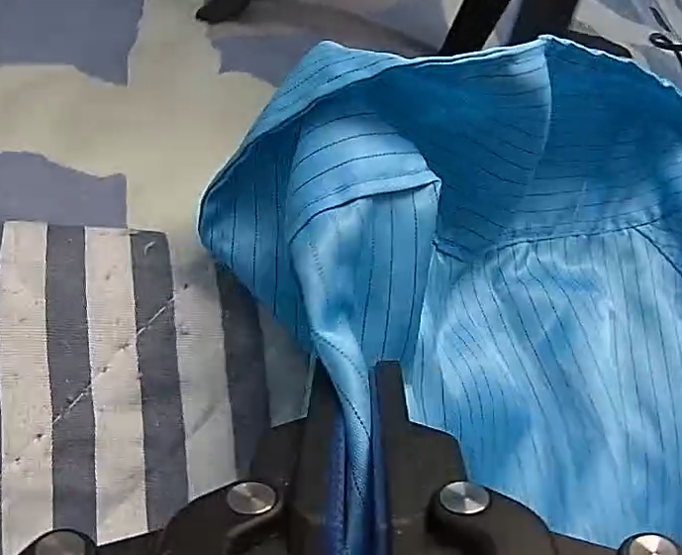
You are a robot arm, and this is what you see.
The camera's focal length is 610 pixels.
The distance between the lens and the point at 41,238 is 13.7 centimetres.
As far as I can tell, the point at 237,400 is 14.3 centimetres from the camera.
Ranking the point at 260,257 and the point at 237,45 by depth, the farther comes out as the point at 237,45.
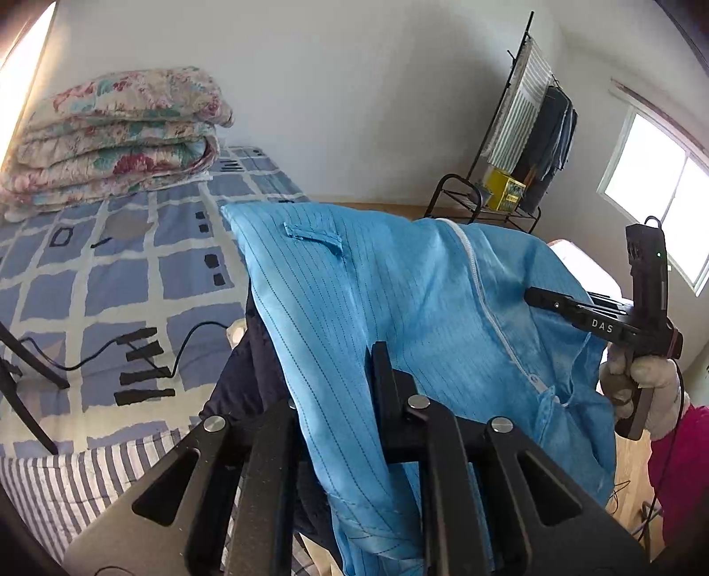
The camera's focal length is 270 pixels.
The distance between the lens and the point at 344,439 is 6.3 centimetres.
As far as I can tell, the point at 564,223 is 219.5 centimetres from the camera.
Ranking the point at 318,107 and the point at 404,129 by depth, the farther comes out as the point at 404,129.
